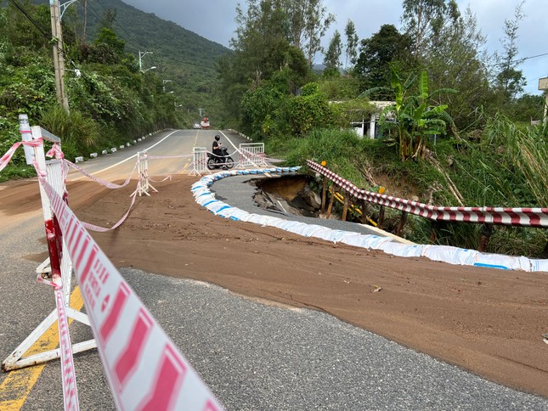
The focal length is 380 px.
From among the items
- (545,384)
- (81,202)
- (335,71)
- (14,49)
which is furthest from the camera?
(335,71)

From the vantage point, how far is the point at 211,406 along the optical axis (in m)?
0.67

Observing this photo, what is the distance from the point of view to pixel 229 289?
418 cm

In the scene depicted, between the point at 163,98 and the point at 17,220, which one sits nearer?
the point at 17,220

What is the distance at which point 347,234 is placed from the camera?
21.1ft

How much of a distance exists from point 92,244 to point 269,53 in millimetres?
43694

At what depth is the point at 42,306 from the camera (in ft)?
12.4

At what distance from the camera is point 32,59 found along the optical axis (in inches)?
932

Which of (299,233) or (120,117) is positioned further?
(120,117)

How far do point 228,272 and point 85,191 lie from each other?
26.5 feet

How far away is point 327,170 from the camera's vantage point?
13.1m

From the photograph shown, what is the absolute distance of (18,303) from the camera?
12.6ft

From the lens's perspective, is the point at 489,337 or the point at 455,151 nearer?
the point at 489,337

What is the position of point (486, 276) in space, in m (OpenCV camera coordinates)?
(2.52, 0.84, 4.53)

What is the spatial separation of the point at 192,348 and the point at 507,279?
363 centimetres

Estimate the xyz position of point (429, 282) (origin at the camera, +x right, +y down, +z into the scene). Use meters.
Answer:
(1.76, 0.87, 4.33)

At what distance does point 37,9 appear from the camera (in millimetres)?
33719

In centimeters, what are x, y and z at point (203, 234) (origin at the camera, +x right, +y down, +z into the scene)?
(-120, 50, 648)

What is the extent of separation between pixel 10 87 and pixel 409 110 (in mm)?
19233

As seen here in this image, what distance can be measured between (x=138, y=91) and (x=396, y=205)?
36253mm

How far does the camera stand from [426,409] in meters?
2.31

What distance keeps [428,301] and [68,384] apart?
3231 millimetres

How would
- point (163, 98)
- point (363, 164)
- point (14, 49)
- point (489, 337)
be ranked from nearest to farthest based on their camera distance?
1. point (489, 337)
2. point (363, 164)
3. point (14, 49)
4. point (163, 98)
